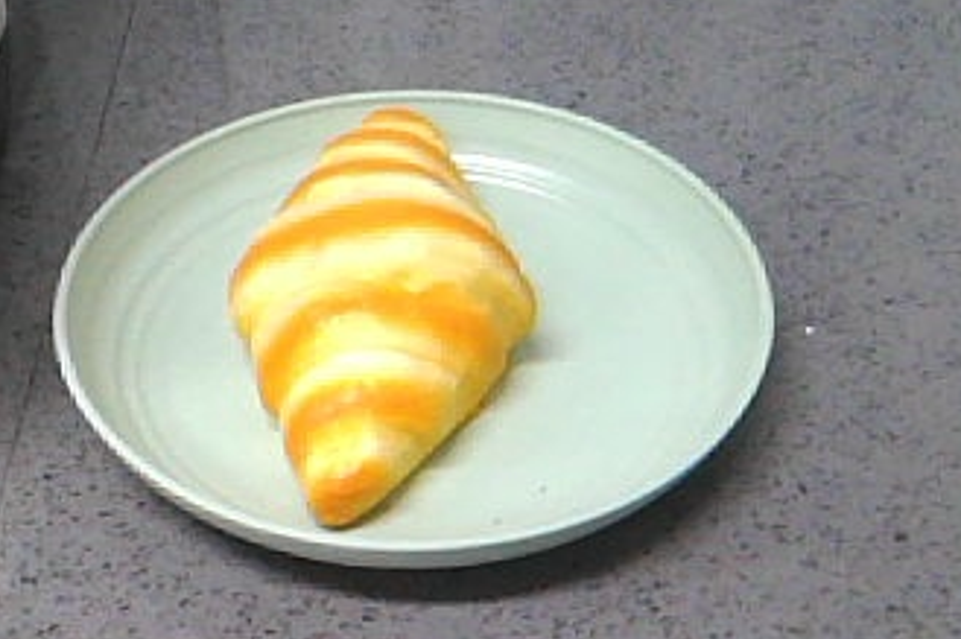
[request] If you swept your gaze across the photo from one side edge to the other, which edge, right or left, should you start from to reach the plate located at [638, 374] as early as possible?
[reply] right
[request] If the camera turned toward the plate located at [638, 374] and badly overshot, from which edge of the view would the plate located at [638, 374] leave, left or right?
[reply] left
